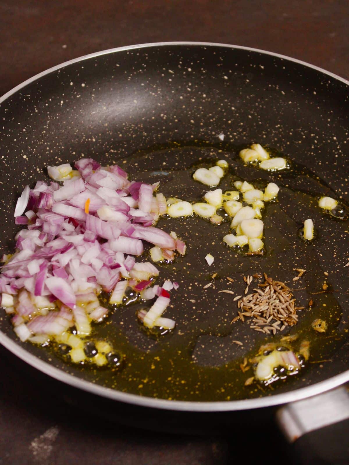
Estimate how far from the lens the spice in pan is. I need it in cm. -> roughly 35.6 cm
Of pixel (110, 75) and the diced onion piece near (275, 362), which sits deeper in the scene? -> pixel (110, 75)
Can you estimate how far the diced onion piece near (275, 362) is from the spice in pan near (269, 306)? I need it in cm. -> roughly 3.2 cm
